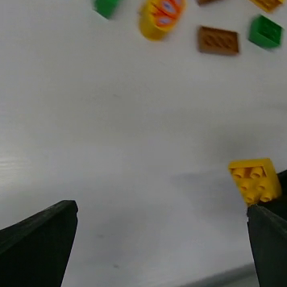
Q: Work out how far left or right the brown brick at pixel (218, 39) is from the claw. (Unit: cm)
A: 6.4 centimeters right.
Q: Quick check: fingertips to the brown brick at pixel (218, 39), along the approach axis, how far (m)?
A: Around 0.335 meters.
